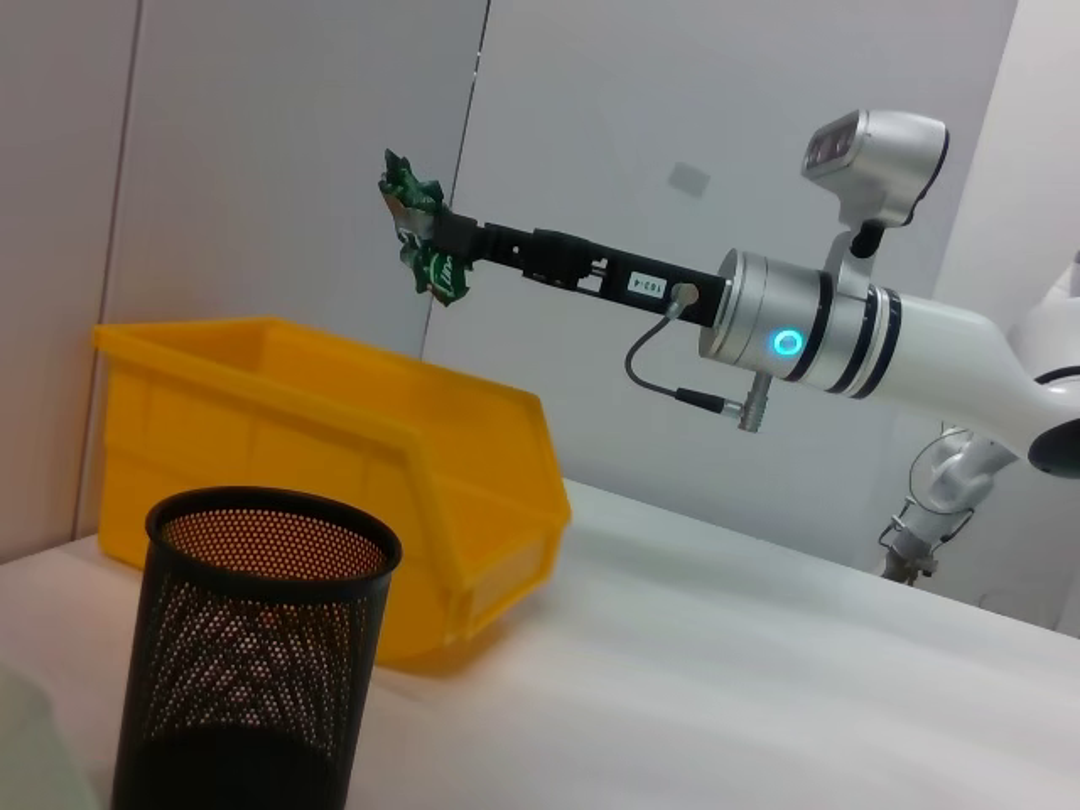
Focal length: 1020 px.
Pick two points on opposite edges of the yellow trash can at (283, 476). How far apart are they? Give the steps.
Real span ≈ 24.3 cm
Opposite edges: (103, 423), (554, 558)
Apparent span = √((554 − 103)² + (558 − 423)²) = 471 px
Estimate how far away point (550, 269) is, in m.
0.543
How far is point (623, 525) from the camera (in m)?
0.779
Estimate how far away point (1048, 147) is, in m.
2.259
